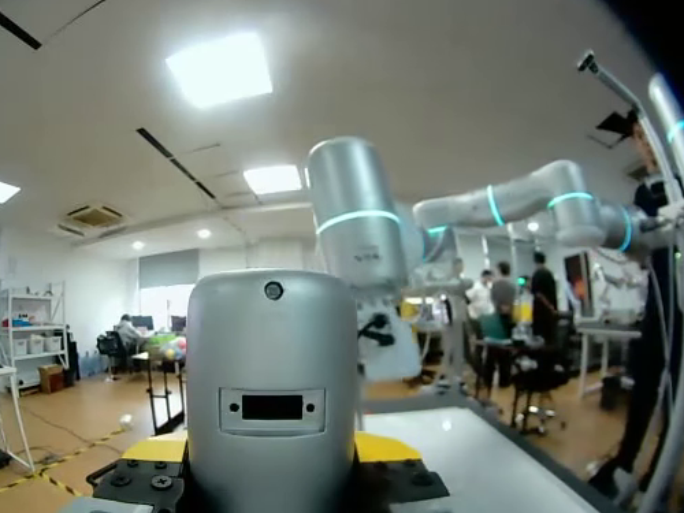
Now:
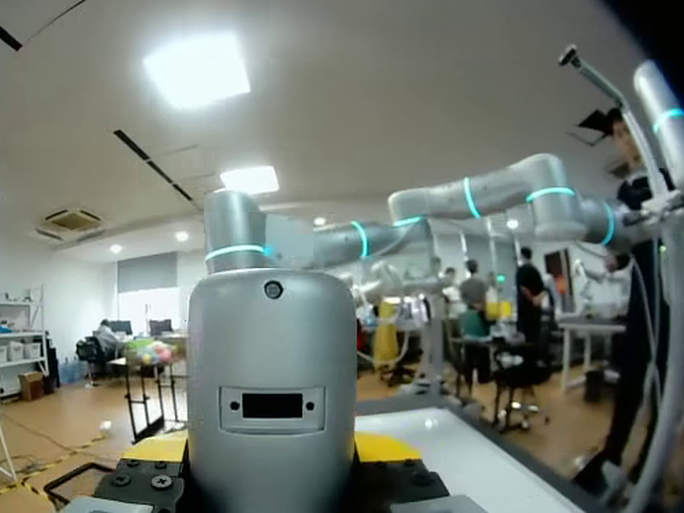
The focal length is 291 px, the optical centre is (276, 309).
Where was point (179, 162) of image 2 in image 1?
[202, 160]
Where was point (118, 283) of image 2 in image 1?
[140, 279]
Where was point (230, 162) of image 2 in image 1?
[252, 160]
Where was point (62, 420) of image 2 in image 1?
[81, 413]
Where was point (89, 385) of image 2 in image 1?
[109, 378]
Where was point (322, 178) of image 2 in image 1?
hidden
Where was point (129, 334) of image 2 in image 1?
[150, 329]
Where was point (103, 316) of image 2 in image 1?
[124, 311]
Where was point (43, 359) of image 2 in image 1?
[63, 352]
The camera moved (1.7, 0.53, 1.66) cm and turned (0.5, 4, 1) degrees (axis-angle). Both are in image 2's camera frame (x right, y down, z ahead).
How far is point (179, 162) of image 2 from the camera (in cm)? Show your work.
Match in image 1: (202, 160)
Lens distortion: too large to triangulate
Estimated depth: about 256.4 cm
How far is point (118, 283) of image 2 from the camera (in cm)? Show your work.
Match in image 1: (140, 279)
Lens distortion: too large to triangulate
Estimated depth: about 530.3 cm
